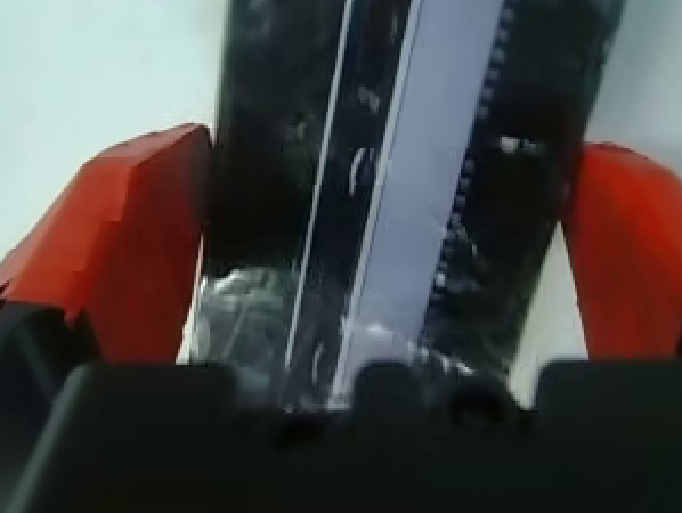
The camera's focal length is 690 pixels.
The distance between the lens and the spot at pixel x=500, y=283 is 11 cm.
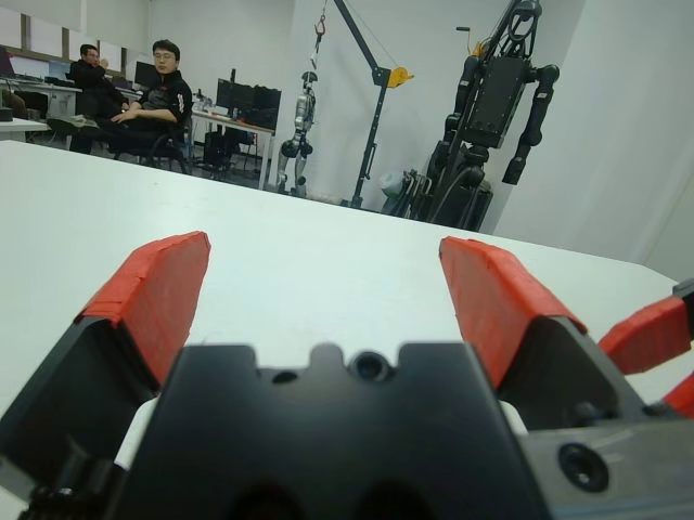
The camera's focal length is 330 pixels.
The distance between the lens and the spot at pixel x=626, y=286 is 54 cm.
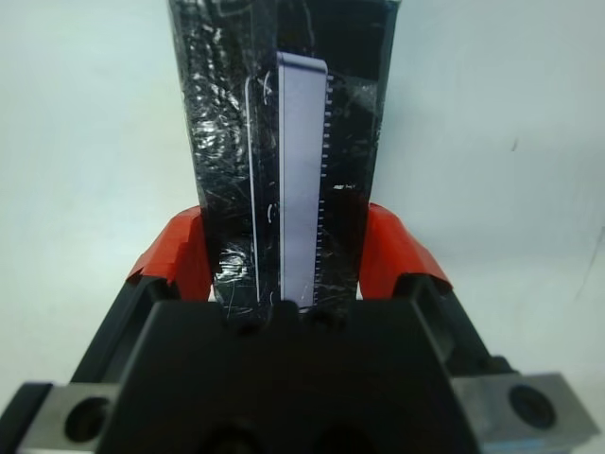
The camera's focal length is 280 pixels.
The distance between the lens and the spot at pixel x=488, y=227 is 15 cm.
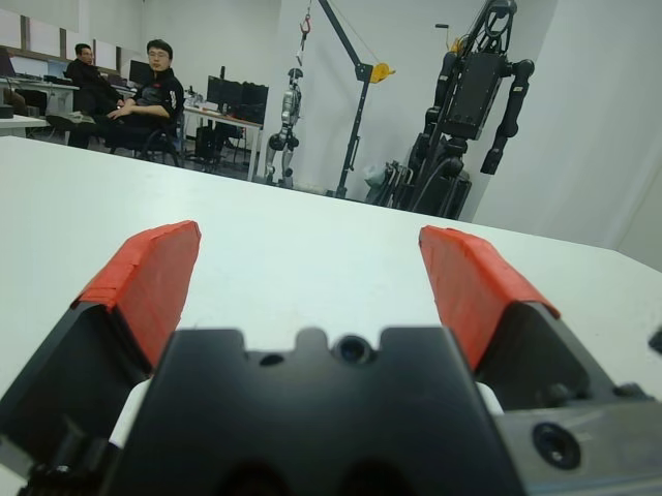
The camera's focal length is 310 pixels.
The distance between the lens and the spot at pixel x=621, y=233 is 265 cm.
